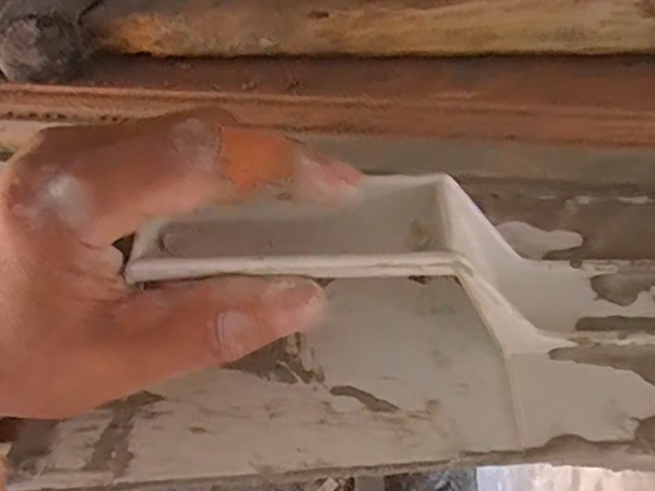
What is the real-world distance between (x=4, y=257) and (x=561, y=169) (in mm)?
190

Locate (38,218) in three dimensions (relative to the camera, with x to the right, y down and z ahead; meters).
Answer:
(-0.067, -0.006, 0.151)

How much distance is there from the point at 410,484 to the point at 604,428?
2.473 m

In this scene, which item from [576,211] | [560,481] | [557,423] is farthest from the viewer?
[560,481]

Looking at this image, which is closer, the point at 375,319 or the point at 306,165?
the point at 306,165

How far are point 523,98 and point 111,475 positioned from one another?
0.191 meters

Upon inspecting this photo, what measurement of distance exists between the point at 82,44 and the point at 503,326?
189 millimetres

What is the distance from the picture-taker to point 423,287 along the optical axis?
0.224 m

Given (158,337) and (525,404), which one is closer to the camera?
(158,337)

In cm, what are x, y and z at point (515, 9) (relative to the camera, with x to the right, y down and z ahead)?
(6.9, -8.6, 23.8)

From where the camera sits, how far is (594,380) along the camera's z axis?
200mm

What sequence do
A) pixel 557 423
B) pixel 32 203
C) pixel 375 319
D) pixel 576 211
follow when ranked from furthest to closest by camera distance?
1. pixel 576 211
2. pixel 375 319
3. pixel 557 423
4. pixel 32 203

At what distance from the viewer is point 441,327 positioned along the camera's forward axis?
0.702 ft

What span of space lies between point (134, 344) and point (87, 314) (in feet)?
0.045

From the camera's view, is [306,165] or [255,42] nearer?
[306,165]

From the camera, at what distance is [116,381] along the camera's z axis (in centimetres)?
17.0

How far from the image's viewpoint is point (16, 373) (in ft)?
0.544

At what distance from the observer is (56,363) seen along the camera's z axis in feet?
0.539

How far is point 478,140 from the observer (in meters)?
0.241

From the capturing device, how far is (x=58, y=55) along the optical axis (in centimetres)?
25.2

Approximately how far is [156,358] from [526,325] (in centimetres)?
10.9

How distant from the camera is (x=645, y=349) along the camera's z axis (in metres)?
0.203

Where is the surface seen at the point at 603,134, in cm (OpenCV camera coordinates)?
(10.1, -4.1, 23.7)
